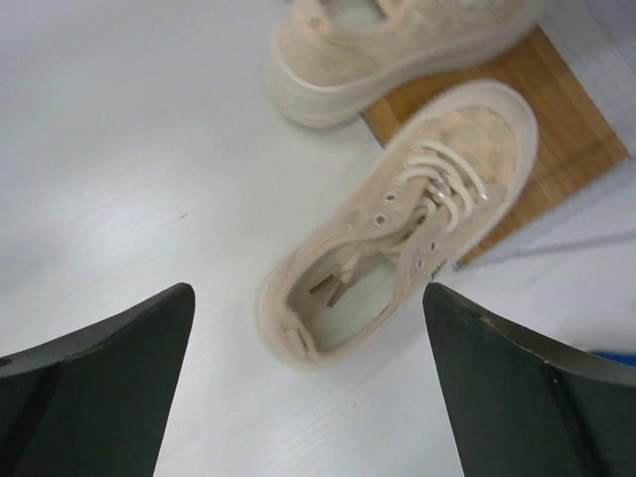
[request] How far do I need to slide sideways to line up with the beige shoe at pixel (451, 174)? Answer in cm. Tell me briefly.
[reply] Probably 8.4 cm right.
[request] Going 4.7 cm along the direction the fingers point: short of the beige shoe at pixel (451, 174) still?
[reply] Yes.
